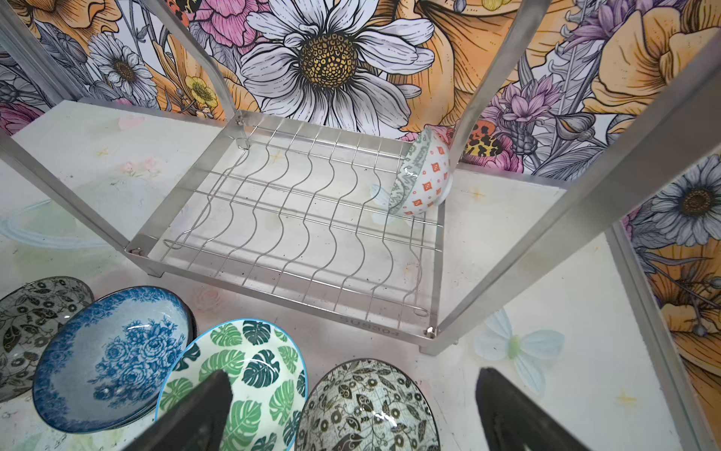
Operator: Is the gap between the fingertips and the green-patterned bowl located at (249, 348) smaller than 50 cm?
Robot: Yes.
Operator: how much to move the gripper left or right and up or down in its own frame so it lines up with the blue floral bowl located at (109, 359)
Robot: 25.1 cm left and 13.3 cm down.
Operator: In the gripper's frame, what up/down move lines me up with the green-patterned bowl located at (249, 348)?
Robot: 13.0 cm down.
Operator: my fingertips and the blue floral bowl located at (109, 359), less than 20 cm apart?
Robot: No.
